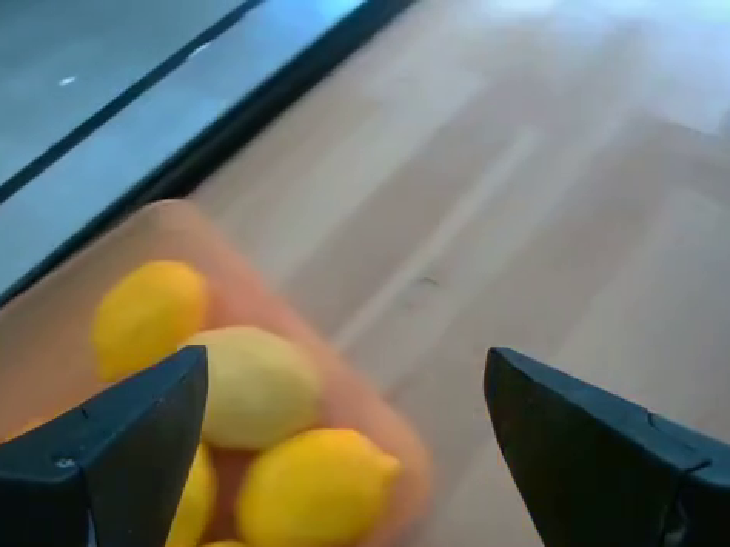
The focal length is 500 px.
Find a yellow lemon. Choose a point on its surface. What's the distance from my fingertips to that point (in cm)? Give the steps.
Where the fingertips would meet: pixel (351, 369), depth ≈ 11.0 cm
Yellow lemon: pixel (264, 384), depth ≈ 21.5 cm
Ahead = object depth - fingertip depth = 21.5 - 11.0 = 10.5 cm
Right of the fingertips ≈ -2.8 cm
Down from the fingertips ≈ 2.5 cm
Total distance = √(ahead² + right² + down²) = √(10.5² + (-2.8)² + 2.5²) = 11.2 cm
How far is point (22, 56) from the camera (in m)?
1.93
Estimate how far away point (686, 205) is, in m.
0.29
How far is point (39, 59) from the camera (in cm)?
190.1
